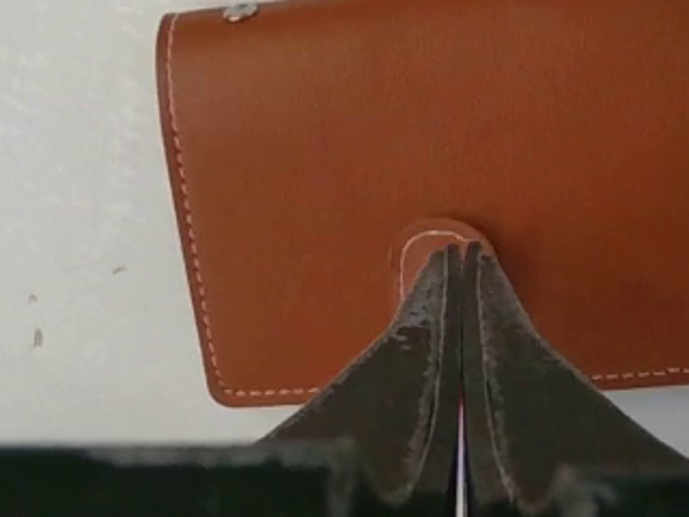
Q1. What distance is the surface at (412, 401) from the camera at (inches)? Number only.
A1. 3.5

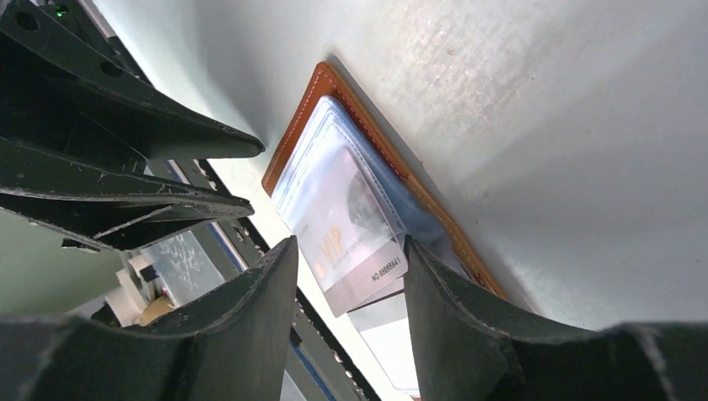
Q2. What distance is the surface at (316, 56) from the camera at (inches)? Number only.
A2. 6.1

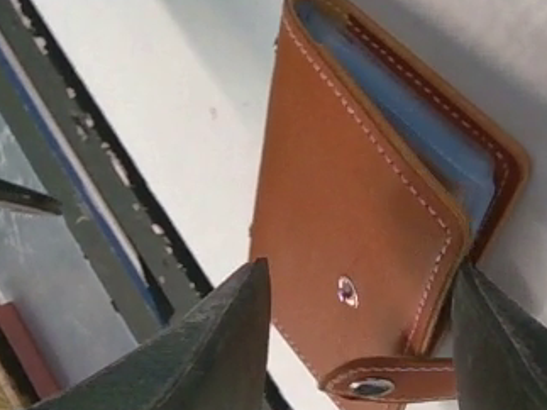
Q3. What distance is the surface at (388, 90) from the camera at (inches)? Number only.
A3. 6.2

